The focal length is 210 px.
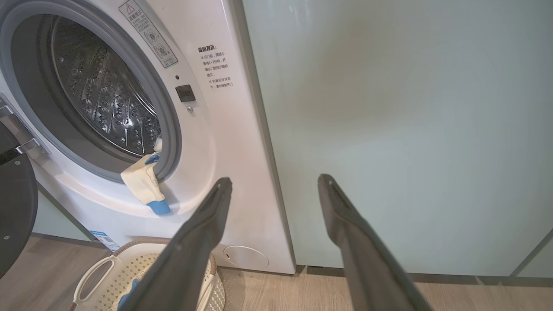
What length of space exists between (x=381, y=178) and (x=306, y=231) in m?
0.171

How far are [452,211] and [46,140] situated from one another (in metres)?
0.740

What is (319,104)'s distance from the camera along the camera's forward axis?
9.56 inches

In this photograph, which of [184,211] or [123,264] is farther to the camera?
[123,264]

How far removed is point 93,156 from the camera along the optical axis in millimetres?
434

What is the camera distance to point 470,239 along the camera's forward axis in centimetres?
33.1

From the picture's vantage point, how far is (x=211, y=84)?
0.250m

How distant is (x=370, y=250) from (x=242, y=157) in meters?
0.255

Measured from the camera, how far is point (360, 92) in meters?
0.227

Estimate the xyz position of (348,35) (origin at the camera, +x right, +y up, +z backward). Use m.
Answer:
(0.070, 0.114, -0.198)

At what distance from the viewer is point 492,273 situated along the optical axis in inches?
14.72

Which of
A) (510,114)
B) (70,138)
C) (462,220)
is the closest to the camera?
(510,114)

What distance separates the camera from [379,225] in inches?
13.61

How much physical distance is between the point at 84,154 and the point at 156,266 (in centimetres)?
50.9

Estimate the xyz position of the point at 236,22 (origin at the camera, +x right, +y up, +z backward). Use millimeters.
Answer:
(-38, 132, -208)

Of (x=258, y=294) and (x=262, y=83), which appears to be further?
(x=258, y=294)

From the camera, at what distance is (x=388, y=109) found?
9.17 inches

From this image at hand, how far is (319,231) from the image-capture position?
0.381 meters

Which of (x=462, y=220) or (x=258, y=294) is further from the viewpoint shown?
(x=258, y=294)

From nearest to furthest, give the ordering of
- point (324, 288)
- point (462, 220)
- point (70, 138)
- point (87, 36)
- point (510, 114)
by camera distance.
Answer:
1. point (510, 114)
2. point (462, 220)
3. point (87, 36)
4. point (70, 138)
5. point (324, 288)

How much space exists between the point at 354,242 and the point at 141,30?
0.308 m

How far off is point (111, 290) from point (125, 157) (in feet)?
1.013

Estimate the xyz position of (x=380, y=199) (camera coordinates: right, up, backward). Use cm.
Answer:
(15.6, -6.5, -31.2)
